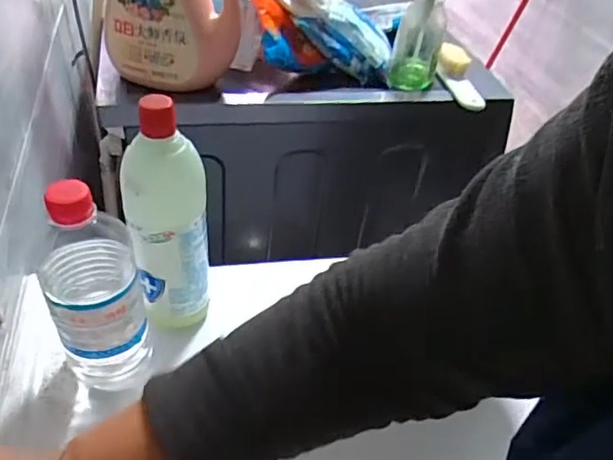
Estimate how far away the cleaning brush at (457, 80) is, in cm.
76.2
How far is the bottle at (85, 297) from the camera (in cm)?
41.1
